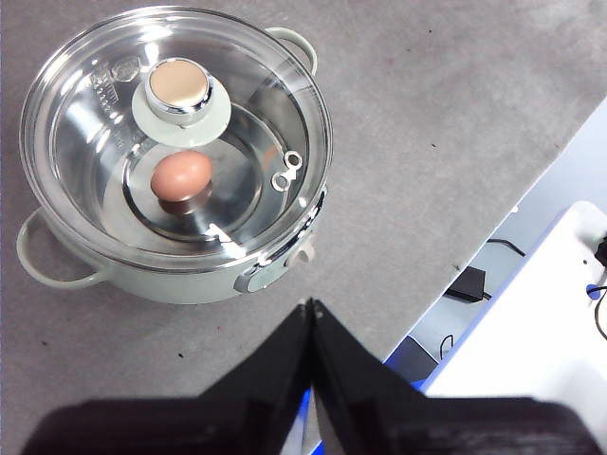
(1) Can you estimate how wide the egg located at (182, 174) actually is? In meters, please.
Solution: 0.060m wide.
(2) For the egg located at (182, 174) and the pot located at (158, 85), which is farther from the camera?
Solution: The egg, I'd say.
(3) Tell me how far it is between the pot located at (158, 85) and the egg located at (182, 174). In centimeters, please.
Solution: I'd say 10.2cm.
